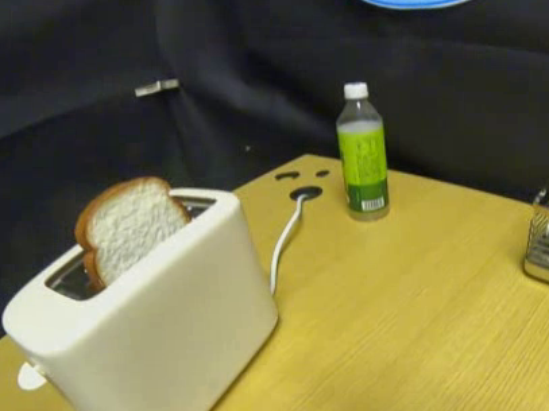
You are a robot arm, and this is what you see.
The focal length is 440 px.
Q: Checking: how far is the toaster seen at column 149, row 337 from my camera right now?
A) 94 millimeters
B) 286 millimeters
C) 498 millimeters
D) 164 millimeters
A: B
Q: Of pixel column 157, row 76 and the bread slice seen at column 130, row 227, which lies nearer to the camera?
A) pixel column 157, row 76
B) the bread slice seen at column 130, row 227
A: B
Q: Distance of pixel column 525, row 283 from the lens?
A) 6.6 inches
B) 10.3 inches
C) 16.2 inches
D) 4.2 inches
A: C
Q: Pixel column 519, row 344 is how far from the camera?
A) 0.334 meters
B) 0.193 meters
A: A
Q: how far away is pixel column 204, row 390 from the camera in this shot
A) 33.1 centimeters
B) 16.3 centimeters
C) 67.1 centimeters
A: A
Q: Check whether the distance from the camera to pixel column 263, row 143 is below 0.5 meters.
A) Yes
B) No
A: B
